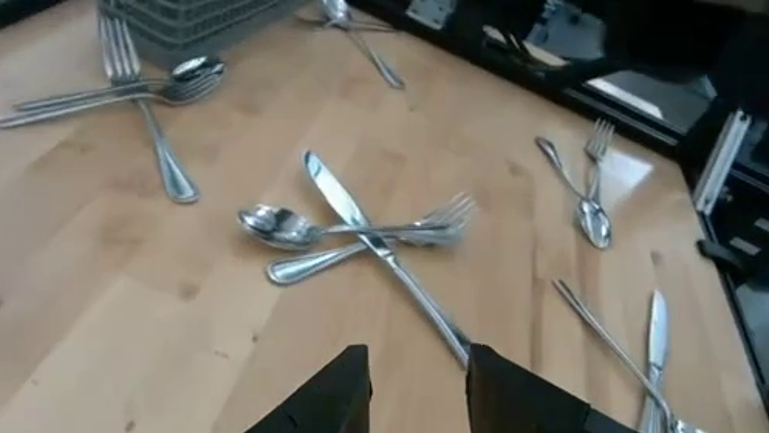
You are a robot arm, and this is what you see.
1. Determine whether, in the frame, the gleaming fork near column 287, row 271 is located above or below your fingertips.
The gleaming fork near column 287, row 271 appears above the fingertips in the frame.
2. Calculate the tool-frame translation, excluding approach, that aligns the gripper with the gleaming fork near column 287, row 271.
Move the gripper 7.2 cm left and 5.6 cm down.
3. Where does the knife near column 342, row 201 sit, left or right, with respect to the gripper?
Left, I think.
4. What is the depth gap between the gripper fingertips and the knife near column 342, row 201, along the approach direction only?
About 30.2 cm.
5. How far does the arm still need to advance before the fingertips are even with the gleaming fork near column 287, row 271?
Estimated 23.4 cm.
